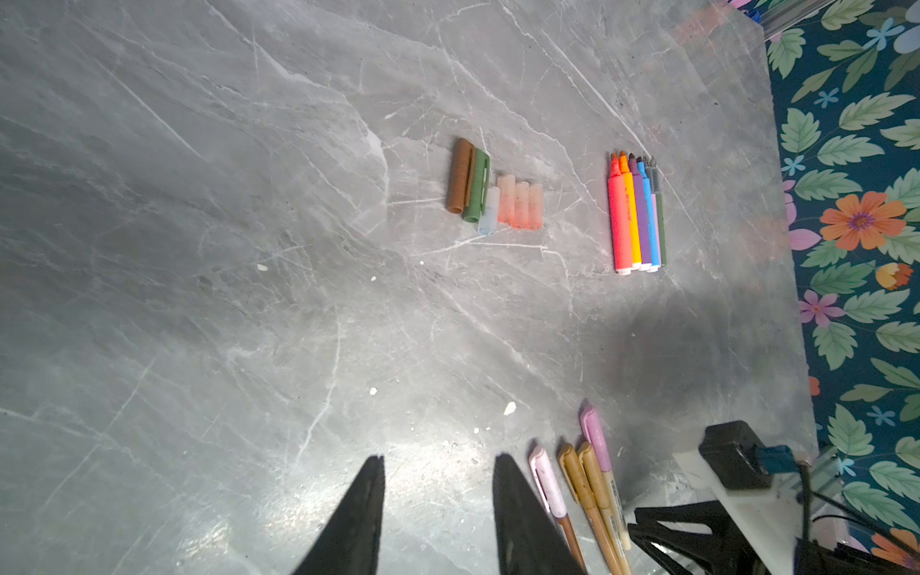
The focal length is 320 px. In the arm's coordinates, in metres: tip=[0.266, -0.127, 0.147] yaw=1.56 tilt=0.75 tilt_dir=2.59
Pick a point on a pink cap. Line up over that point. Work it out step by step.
Pink cap: pixel (592, 430)
Going straight down, the gripper lands at: (348, 403)
Gap right in the image ≈ 0.224 m
Gap up in the image ≈ -0.039 m
Image right, in the arm's axes = (cos(yaw), sin(yaw)) = (cos(1.56), sin(1.56)) = (0.011, 1.000)
Image up, in the arm's axes = (-sin(yaw), cos(yaw)) = (-1.000, 0.011)
Move = gap right × image right + gap up × image up = 0.224 × (0.011, 1.000) + (-0.039) × (-1.000, 0.011) = (0.041, 0.224) m
Target = tip + move = (0.266, -0.127) + (0.041, 0.224) = (0.307, 0.097) m
Distance to move = √(0.041² + 0.224²) = 0.228 m
Lined up to begin with (within 0.02 m)? 0.228 ≥ 0.02, so no
